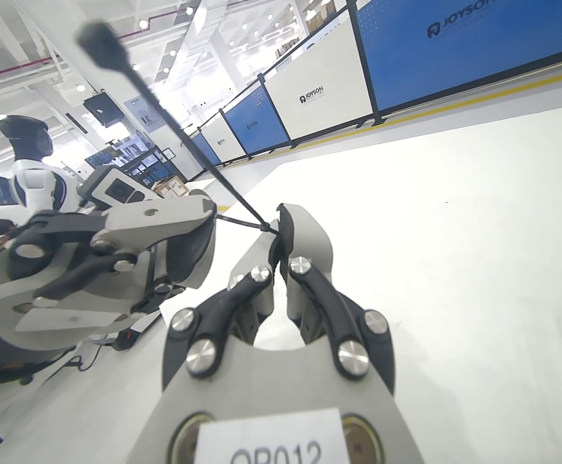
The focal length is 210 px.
<question>Out of the point at (145,354) and the point at (258,428), which one is the farther away?</question>
<answer>point at (145,354)</answer>
<question>Verify: the point at (71,271) has smaller depth from the camera than the point at (395,26). Reply YES or NO.</question>
<answer>YES</answer>
<question>How far is the point at (421,241) from me, looking through this camera in centimetres? Leave out the unit.</question>
<answer>24.0</answer>
<question>Check whether the distance from the camera to the point at (156,237) exceeds 20cm. Reply YES or NO.</question>
<answer>NO</answer>
<question>distance from camera to the point at (365,264) in centimetres? Leave out the unit.</question>
<answer>25.3</answer>
<question>In three-dimensional space, how far apart are the point at (258,428) and the point at (156,237) in centimetres? Leave out the unit.</question>
<answer>9.0</answer>
